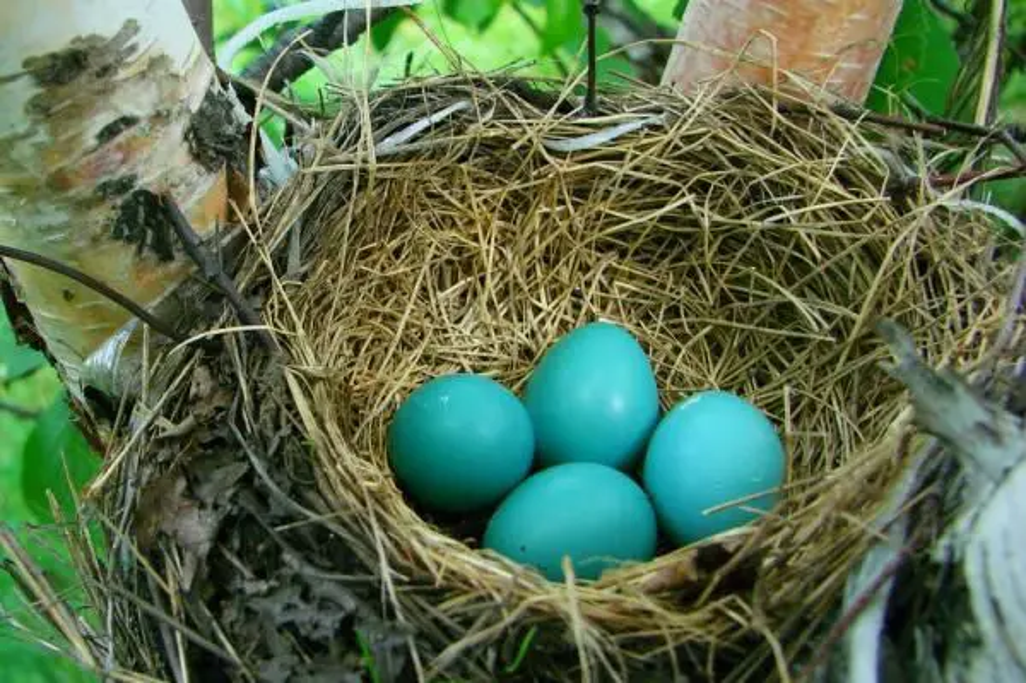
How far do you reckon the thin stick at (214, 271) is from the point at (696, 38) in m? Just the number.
0.109

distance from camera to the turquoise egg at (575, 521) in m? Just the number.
0.301

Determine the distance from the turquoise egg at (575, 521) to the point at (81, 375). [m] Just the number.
0.089

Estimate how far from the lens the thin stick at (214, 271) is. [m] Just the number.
0.301

